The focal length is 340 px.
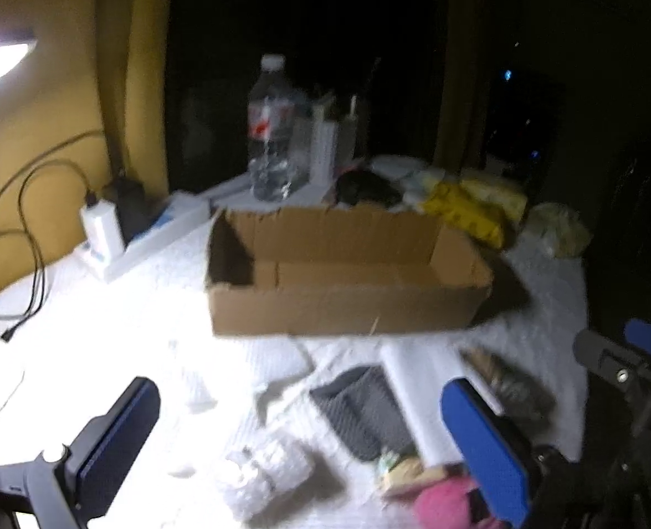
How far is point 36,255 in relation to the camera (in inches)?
11.81

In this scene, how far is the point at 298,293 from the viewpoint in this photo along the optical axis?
0.263 m

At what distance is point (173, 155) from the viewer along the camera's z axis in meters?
0.492

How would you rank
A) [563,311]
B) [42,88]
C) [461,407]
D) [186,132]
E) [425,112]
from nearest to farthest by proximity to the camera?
[461,407] → [42,88] → [563,311] → [186,132] → [425,112]

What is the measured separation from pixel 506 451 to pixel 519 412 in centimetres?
19.5

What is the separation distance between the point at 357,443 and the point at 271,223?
24.5cm

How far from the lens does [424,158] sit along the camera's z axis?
97.6cm

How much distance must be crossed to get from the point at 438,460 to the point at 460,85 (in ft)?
3.088

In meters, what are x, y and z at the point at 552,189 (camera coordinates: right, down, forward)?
(1.462, -0.500, 1.798)

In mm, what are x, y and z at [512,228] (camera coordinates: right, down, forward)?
(336, -68, 545)

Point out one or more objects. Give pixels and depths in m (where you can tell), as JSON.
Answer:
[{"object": "grey basket", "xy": [361, 409], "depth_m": 0.228}, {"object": "water bottle", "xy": [269, 132]}, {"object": "open cardboard box", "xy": [344, 277], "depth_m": 0.387}, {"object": "white roll", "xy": [416, 393], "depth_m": 0.213}]

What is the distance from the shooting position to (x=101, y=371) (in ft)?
0.785

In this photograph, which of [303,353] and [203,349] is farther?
[303,353]

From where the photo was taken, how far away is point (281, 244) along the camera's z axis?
382mm

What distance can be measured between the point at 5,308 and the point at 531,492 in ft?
1.499

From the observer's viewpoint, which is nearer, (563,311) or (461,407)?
(461,407)

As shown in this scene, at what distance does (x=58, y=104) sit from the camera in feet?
0.774

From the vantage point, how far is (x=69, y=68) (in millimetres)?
224
